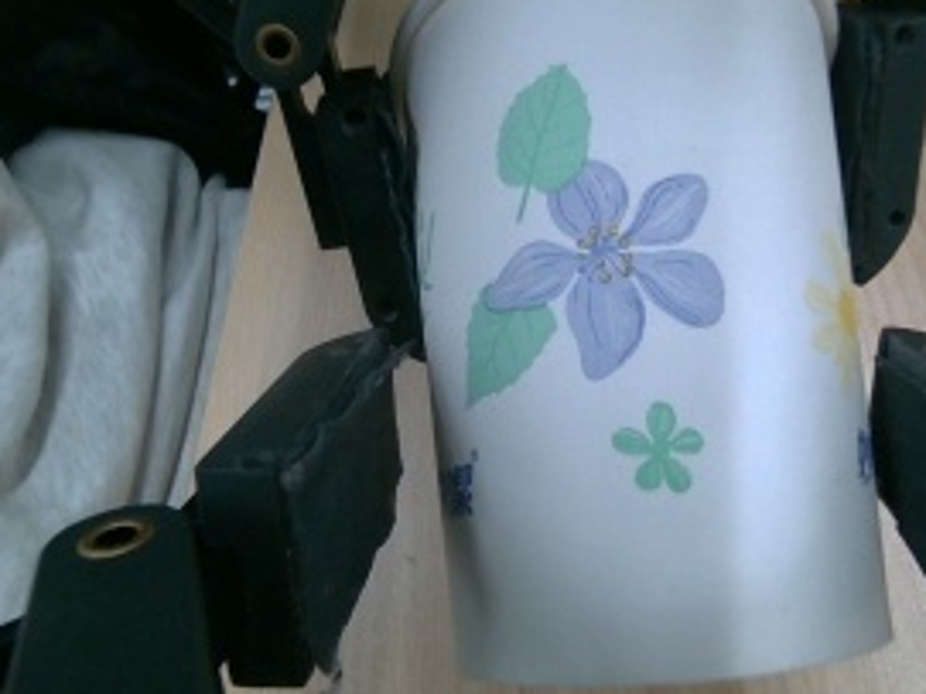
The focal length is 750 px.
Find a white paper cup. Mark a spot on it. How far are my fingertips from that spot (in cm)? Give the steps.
Where the fingertips would meet: at (631, 381), depth ≈ 11.2 cm
White paper cup: at (613, 56), depth ≈ 7.4 cm
Forward = object depth - fingertip depth = 7.4 - 11.2 = -3.8 cm
Right of the fingertips ≈ -0.5 cm
Down from the fingertips ≈ -3.5 cm
Straight-line distance = √(forward² + right² + down²) = √((-3.8)² + (-0.5)² + (-3.5)²) = 5.2 cm
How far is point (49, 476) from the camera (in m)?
0.181
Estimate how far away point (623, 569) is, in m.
0.070
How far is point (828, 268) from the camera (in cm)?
7.8
